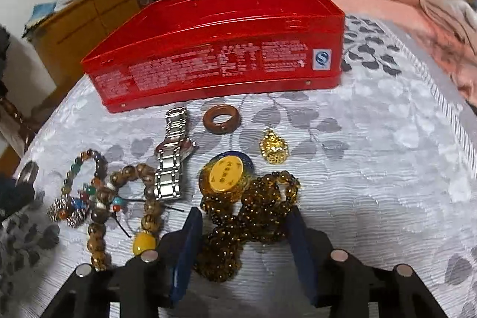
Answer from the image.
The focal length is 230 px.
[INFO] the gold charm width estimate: 0.9 inches
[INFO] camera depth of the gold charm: 6.0 inches
